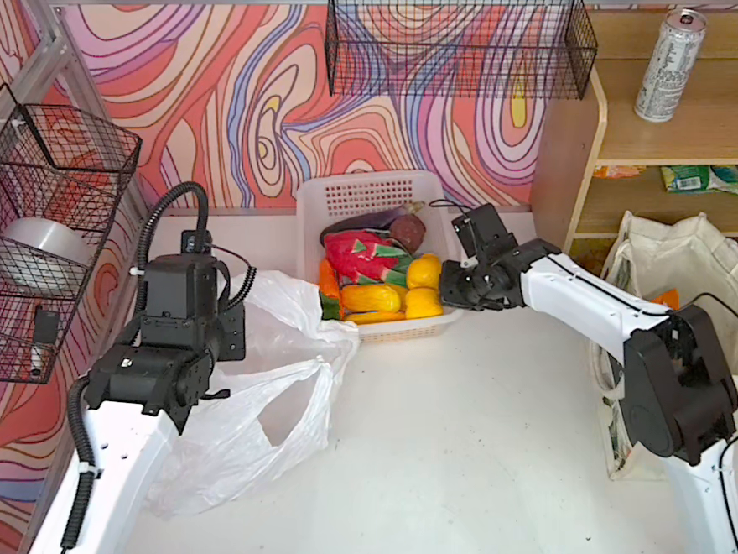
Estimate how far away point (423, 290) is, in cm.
99.7
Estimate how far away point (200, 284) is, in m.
0.580
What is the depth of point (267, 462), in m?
0.720
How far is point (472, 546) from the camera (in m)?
0.827
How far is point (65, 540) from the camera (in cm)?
42.1
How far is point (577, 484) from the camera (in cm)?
88.9
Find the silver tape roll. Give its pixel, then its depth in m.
(54, 236), 0.749 m
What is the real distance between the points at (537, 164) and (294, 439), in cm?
73.3
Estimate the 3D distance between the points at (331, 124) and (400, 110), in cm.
12.9
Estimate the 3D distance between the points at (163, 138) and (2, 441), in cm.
57.4
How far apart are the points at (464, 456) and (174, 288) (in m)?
0.530
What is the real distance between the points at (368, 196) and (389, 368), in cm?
35.3
